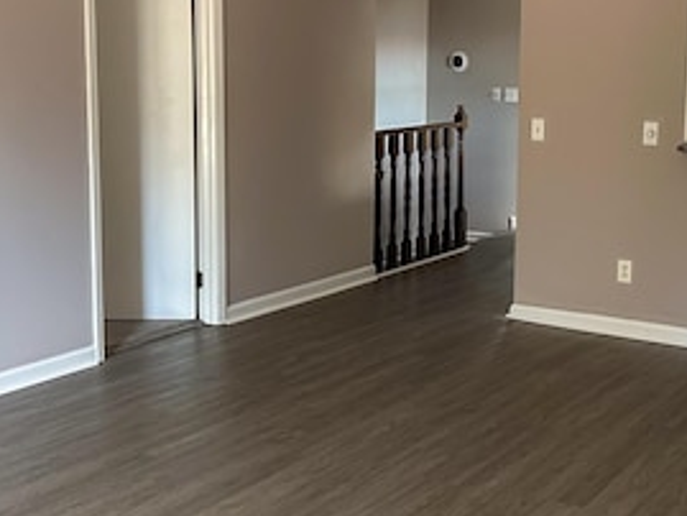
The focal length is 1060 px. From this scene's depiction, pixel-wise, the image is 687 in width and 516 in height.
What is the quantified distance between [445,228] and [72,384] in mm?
3536

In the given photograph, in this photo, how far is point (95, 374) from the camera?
4.84m

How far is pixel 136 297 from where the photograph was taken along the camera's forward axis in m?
5.77

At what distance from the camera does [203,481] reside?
11.9 ft

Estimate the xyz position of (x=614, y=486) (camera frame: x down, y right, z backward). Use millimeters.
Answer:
(766, 908, -3503)

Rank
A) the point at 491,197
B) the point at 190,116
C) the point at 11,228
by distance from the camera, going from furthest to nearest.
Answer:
the point at 491,197 > the point at 190,116 > the point at 11,228

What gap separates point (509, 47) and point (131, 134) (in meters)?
3.87

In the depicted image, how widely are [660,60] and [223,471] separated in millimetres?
2941

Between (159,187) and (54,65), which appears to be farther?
(159,187)

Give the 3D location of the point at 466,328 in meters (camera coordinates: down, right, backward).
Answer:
(0.37, 0.65, -5.59)

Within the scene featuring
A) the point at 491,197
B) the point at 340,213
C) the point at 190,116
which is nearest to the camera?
the point at 190,116

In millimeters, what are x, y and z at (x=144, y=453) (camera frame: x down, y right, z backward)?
(688, -695, -3890)

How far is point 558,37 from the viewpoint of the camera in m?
5.40

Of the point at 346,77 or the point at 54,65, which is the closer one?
the point at 54,65

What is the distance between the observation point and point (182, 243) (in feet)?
18.4

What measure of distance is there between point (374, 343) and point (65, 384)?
57.6 inches

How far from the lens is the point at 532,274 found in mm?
5722

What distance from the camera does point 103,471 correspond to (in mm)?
3732

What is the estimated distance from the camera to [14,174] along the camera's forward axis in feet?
14.7

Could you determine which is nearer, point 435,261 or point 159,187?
point 159,187

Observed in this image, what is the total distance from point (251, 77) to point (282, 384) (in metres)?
1.76

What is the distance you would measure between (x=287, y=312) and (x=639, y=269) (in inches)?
76.1

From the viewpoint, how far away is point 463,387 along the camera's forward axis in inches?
181
